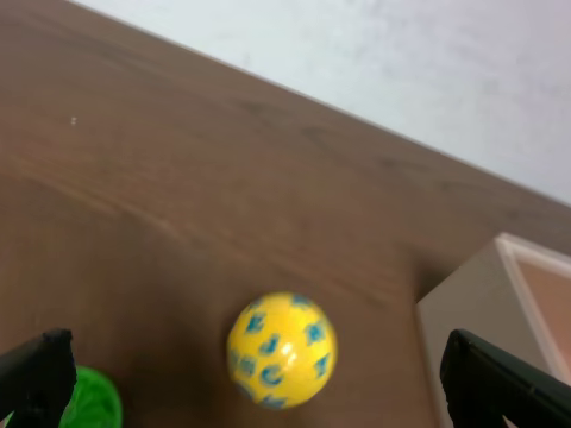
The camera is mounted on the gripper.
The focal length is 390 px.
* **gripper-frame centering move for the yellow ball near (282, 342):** right by 1 in, then down by 3 in
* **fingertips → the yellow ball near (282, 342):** 5 in
